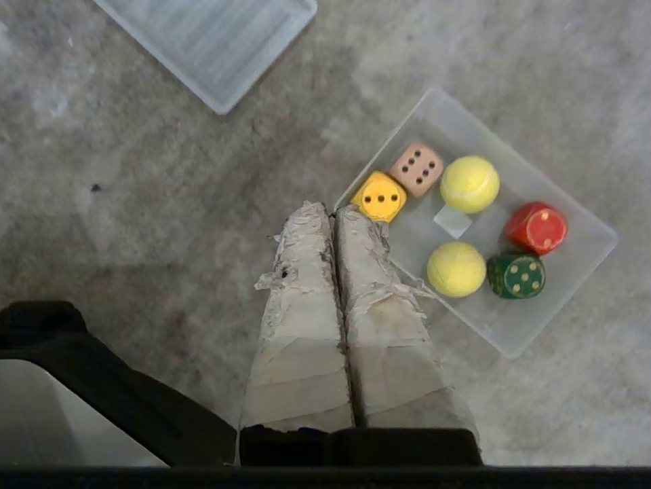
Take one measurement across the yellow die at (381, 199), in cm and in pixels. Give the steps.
Real size ≈ 5.0 cm
Opposite edges: (363, 185), (398, 212)
Size in the image = √((398 - 363)² + (212 - 185)²) = 44 px
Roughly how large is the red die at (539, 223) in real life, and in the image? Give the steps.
Real size ≈ 5.2 cm
Opposite edges: (527, 247), (549, 205)
Size in the image = √((549 - 527)² + (247 - 205)²) = 47 px
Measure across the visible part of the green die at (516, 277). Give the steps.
Real size ≈ 4.9 cm
Opposite edges: (516, 255), (516, 298)
Size in the image = 298 - 255 = 43 px
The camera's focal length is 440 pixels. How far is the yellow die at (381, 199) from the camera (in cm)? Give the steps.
Distance from the camera = focal length · real size / size in the image = 440 · 5.0 / 44 = 50.0 cm
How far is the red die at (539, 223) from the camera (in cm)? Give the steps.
Distance from the camera = focal length · real size / size in the image = 440 · 5.2 / 47 = 48.7 cm
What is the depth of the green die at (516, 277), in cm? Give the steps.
Distance from the camera = focal length · real size / size in the image = 440 · 4.9 / 43 = 50.1 cm
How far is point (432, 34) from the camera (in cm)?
53.2
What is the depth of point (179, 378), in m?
0.572
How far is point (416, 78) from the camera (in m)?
0.535
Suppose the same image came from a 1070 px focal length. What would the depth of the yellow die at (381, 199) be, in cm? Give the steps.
Distance from the camera = focal length · real size / size in the image = 1070 · 5.0 / 44 = 121.6 cm
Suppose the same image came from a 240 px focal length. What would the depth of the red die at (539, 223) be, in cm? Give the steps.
Distance from the camera = focal length · real size / size in the image = 240 · 5.2 / 47 = 26.6 cm
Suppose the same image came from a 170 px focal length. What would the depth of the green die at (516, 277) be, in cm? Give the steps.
Distance from the camera = focal length · real size / size in the image = 170 · 4.9 / 43 = 19.4 cm
